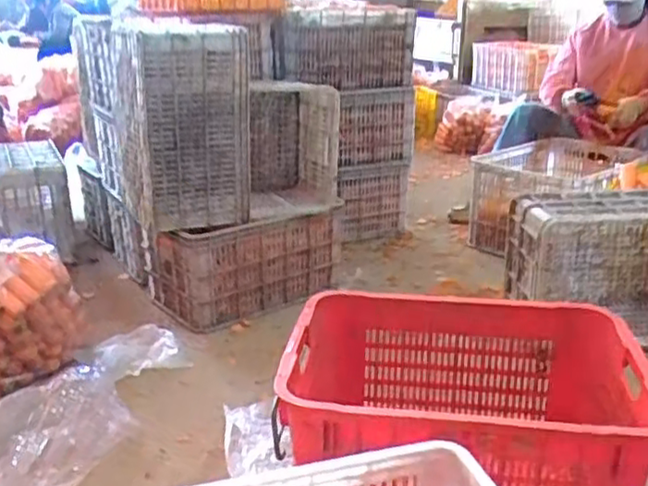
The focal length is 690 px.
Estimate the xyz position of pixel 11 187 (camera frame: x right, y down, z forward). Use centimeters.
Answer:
(-109.4, -19.6, 242.4)

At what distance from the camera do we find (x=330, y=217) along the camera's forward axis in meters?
2.31

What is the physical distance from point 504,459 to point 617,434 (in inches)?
6.43

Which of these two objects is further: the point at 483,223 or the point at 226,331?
the point at 483,223

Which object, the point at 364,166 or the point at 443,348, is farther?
the point at 364,166

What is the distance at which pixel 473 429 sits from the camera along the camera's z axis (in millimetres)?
991

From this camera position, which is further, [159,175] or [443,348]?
[159,175]

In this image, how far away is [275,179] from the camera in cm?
221.0

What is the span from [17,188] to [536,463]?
80.69 inches

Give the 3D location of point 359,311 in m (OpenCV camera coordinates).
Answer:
(0.072, 0.142, 1.423)

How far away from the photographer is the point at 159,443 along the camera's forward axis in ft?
4.64

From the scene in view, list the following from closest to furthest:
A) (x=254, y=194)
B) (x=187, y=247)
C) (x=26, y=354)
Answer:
(x=26, y=354) < (x=187, y=247) < (x=254, y=194)

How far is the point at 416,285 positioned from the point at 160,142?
1.01 metres

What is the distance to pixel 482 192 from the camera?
9.040 feet

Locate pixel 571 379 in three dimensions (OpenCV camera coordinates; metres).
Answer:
(0.496, 0.273, 1.384)

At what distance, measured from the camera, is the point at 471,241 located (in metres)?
2.77

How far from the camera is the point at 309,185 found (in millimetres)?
2228

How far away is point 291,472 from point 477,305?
63.7 cm

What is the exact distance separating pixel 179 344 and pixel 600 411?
40.72 inches

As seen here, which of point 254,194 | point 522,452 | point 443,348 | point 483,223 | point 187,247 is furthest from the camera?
point 483,223

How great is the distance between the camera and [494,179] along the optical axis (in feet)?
8.98

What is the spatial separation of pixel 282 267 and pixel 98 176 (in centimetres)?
109.6

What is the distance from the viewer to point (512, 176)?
2.71 m
